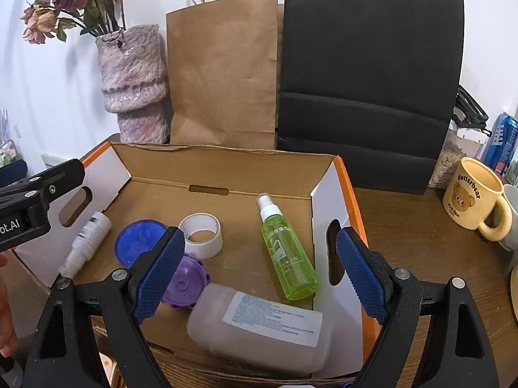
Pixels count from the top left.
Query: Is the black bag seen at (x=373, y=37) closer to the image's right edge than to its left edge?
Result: Yes.
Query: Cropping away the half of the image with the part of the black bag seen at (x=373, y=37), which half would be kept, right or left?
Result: Left.
